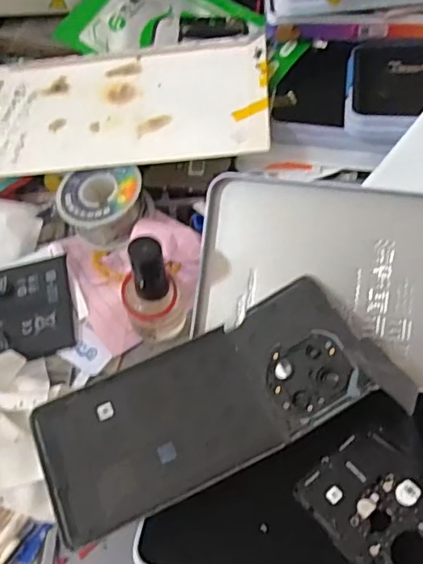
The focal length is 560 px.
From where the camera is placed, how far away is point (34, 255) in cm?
36.1

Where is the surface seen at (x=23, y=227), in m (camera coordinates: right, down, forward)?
(-0.122, -0.036, 0.371)

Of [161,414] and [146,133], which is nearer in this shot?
[161,414]

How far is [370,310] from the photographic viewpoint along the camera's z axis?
0.949ft

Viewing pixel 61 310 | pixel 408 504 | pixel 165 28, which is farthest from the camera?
pixel 165 28

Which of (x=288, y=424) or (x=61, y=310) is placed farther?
(x=61, y=310)

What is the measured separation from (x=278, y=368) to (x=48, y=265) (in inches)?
6.41

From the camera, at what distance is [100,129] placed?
1.229 ft

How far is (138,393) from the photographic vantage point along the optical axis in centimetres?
27.9

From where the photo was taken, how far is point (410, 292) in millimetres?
287

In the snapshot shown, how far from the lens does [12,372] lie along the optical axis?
1.021 feet

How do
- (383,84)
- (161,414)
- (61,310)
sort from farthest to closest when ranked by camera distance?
(383,84) → (61,310) → (161,414)

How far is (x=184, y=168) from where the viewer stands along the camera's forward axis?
386 mm

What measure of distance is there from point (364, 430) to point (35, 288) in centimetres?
20.8

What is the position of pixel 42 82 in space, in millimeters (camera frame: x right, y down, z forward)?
(-124, -148, 416)

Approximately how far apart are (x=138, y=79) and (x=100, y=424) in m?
0.25

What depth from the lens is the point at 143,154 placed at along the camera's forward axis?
1.170ft

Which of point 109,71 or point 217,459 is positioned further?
point 109,71

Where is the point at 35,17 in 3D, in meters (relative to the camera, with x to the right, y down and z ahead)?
(-0.143, -0.215, 0.458)

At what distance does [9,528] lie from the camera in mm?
267

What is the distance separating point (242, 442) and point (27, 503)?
0.351 ft

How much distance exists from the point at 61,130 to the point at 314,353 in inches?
9.07

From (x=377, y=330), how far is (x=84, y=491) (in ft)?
0.53
